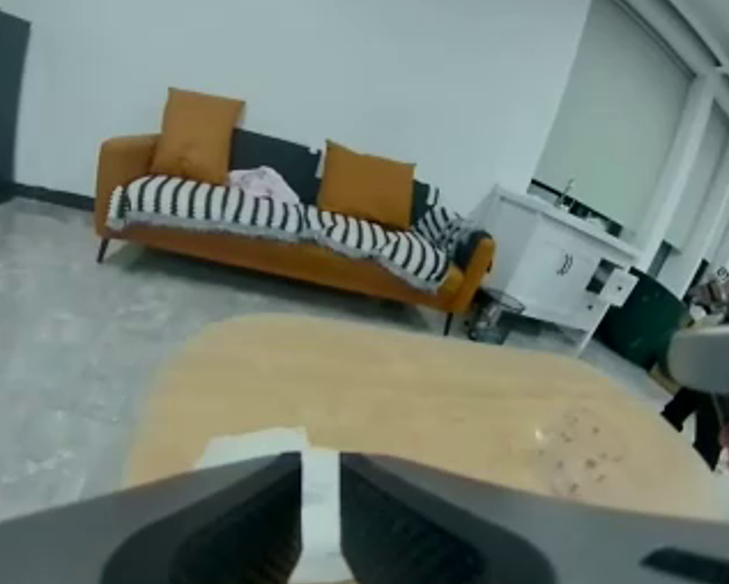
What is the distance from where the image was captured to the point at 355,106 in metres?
1.729

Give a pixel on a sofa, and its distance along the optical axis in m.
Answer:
[288, 231], 1.278 m

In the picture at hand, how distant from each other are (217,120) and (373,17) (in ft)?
3.242

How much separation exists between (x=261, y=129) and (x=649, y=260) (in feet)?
11.220

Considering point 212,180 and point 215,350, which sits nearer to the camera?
point 215,350

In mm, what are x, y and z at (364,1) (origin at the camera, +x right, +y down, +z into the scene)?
(33, -1513, 1490)

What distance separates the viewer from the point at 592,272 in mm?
2005

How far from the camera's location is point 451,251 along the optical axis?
1.655m

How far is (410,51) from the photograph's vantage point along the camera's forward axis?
165.7cm

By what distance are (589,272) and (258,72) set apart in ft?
7.310

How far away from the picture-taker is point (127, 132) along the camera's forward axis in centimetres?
149.1

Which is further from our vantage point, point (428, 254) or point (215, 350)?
point (428, 254)

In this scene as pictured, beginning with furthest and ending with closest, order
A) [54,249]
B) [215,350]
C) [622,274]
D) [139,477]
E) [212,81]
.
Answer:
[622,274] > [212,81] > [54,249] > [215,350] > [139,477]

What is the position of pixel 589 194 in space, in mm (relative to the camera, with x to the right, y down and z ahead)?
(1808, -764, 2500)

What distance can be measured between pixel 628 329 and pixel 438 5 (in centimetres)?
267.0

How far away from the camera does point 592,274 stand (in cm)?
201.5

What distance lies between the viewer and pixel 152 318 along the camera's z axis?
1064mm

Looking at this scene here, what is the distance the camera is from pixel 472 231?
1.582 meters
